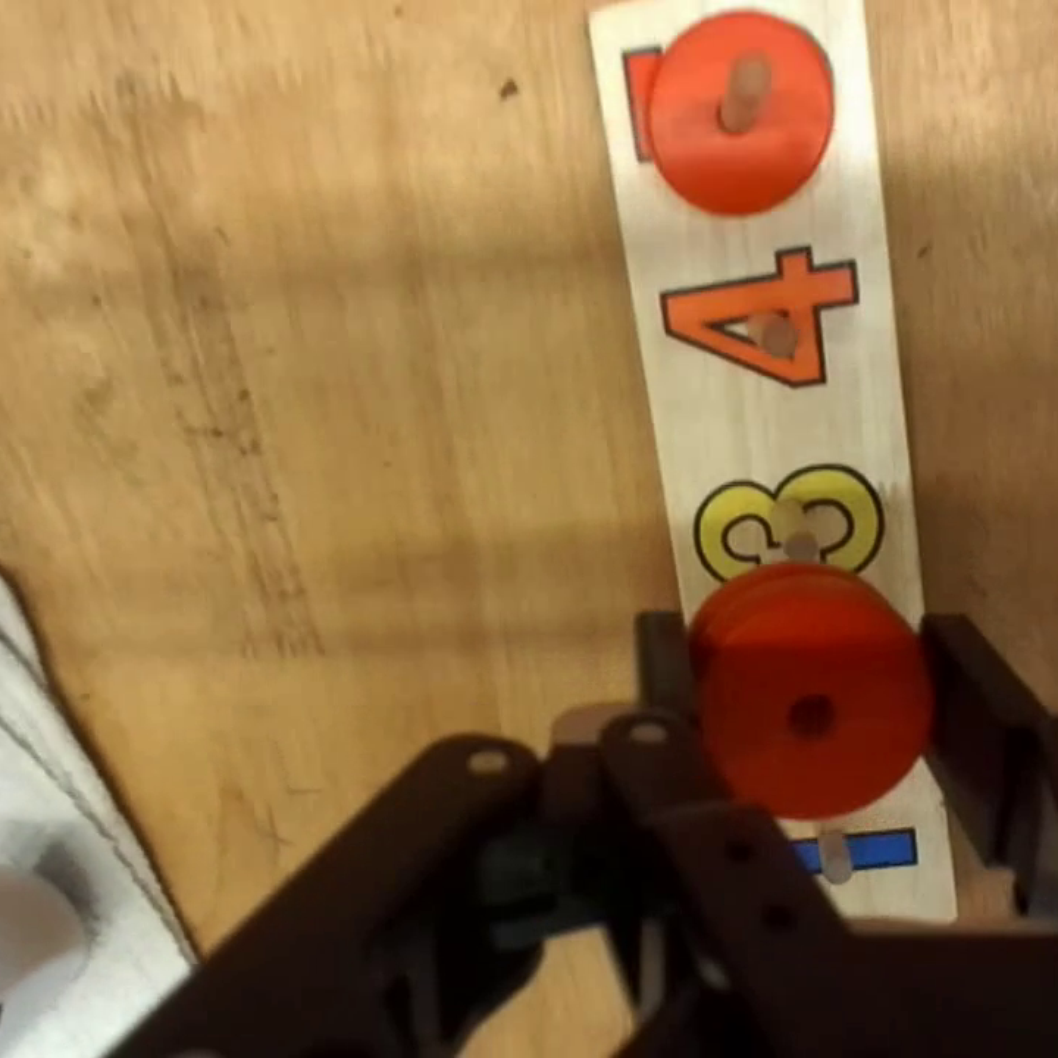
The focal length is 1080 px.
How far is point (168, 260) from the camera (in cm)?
24.6
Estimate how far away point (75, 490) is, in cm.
26.3
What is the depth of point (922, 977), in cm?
8.9
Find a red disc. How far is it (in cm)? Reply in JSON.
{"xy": [733, 174], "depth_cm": 22.6}
